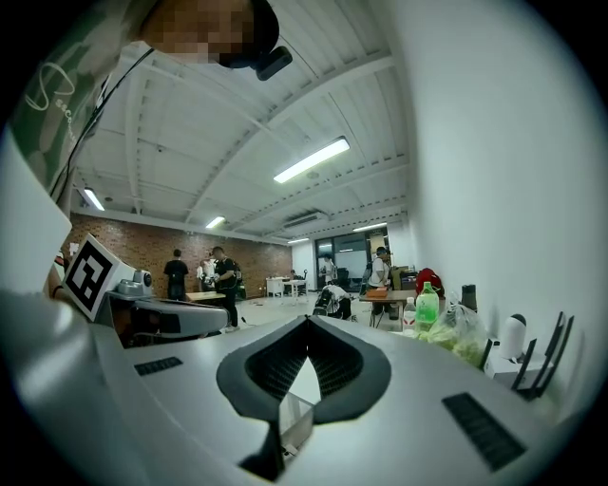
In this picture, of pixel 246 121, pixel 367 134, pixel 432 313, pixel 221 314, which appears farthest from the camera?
pixel 367 134

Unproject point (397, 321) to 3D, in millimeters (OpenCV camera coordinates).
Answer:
(1700, 1411, 2287)

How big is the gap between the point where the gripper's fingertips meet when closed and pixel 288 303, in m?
4.725

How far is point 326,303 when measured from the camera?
250.7 cm

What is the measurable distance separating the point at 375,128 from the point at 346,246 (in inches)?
150.81

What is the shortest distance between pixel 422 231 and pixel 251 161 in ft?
10.292

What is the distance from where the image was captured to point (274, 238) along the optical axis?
5.460 meters

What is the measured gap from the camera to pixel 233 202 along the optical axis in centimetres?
328.8

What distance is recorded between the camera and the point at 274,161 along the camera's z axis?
214.4 cm

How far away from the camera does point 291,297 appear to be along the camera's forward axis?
5.231 meters

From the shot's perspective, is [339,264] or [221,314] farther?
[339,264]

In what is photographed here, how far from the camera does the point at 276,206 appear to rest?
3559mm

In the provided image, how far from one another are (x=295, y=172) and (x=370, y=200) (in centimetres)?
261.2

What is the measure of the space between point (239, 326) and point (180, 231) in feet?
11.436

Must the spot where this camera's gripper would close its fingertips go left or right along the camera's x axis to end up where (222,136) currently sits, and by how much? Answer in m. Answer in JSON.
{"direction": "left", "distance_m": 1.143}

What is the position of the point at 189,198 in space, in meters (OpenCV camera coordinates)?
(-2.799, -1.139, 2.764)

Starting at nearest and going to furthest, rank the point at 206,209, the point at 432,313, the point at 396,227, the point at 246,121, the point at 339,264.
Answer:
1. the point at 432,313
2. the point at 246,121
3. the point at 206,209
4. the point at 396,227
5. the point at 339,264

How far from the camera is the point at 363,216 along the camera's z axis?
4.577 meters

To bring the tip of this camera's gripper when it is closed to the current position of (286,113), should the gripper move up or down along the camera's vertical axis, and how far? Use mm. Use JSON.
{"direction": "up", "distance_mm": 1438}

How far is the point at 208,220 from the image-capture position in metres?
4.020

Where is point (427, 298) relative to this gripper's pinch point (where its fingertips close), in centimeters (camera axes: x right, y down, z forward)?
(49.9, 16.1, 36.8)

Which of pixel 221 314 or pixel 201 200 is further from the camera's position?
pixel 201 200

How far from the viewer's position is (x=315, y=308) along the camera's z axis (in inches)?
98.60

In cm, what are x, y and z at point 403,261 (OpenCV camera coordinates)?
(303.4, 46.8, 407.5)

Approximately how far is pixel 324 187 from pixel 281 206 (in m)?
1.210

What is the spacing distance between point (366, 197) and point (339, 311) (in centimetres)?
284.0
